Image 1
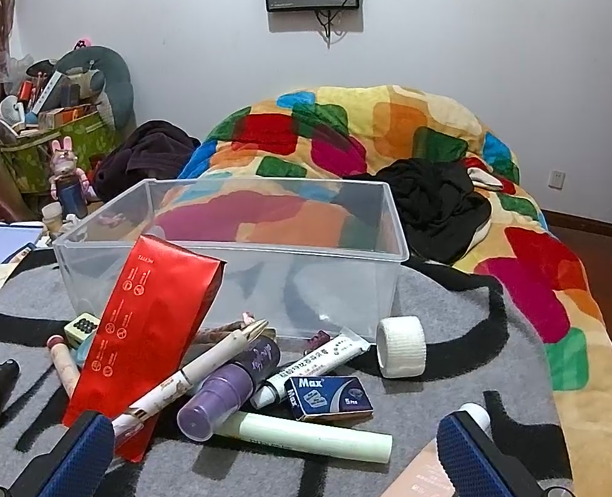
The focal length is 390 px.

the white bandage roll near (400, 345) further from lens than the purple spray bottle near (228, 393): Yes
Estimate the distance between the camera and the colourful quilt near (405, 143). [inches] Relative to the camera, the colourful quilt near (405, 143) sits at a depth of 35.5 in.
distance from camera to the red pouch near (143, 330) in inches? The photo places the red pouch near (143, 330) at a depth of 7.8 in.
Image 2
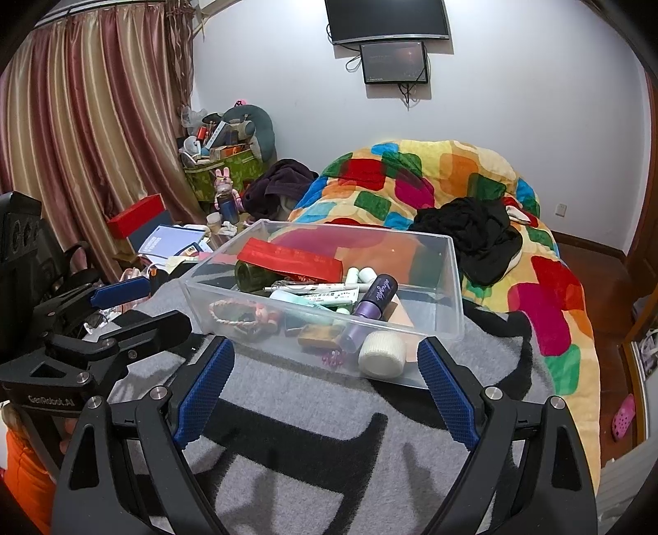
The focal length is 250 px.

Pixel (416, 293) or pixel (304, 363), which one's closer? Of the two, pixel (304, 363) and pixel (416, 293), the one nearest the camera is pixel (304, 363).
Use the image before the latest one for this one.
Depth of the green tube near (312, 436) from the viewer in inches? Measured from the camera, the green tube near (312, 436) is 7.0 in away.
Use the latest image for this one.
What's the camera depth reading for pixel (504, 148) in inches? The photo places pixel (504, 148) at a depth of 46.1 in.
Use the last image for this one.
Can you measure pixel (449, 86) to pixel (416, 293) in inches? The Euclidean distance from pixel (449, 86) to pixel (416, 293) measures 60.6 in.
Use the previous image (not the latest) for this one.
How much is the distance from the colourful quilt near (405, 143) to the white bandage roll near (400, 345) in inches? Measured point to point, the colourful quilt near (405, 143) and the white bandage roll near (400, 345) are 30.5 in apart.
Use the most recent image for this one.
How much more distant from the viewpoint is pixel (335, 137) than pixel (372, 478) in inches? The extra depth of pixel (335, 137) over pixel (372, 478) is 58.0 in.
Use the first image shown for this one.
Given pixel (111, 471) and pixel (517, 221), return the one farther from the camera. For pixel (111, 471) versus pixel (517, 221), the deeper object is pixel (517, 221).
